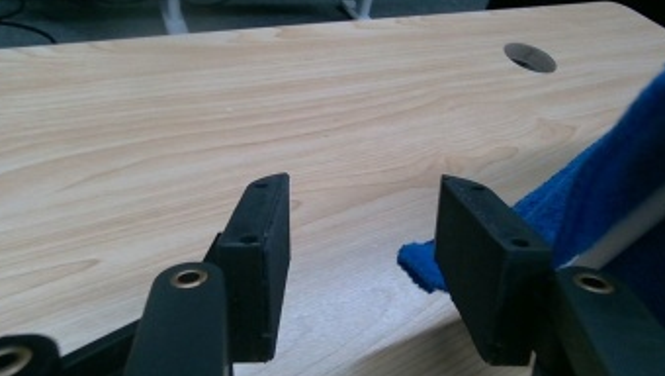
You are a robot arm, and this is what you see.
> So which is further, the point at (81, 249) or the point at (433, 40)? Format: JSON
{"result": "point at (433, 40)"}
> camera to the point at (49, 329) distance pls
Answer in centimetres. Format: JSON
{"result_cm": 16.1}
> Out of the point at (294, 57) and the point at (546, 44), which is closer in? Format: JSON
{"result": "point at (294, 57)"}
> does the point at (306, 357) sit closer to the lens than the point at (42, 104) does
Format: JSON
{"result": true}
